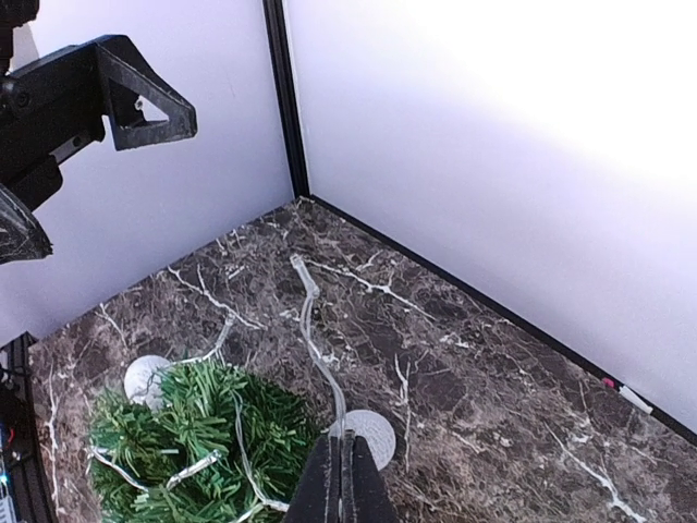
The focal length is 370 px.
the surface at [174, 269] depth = 0.699 m.
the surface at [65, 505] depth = 0.333 m.
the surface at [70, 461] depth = 0.385 m.
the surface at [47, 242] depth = 0.096 m.
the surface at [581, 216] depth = 0.398 m.
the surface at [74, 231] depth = 0.588 m.
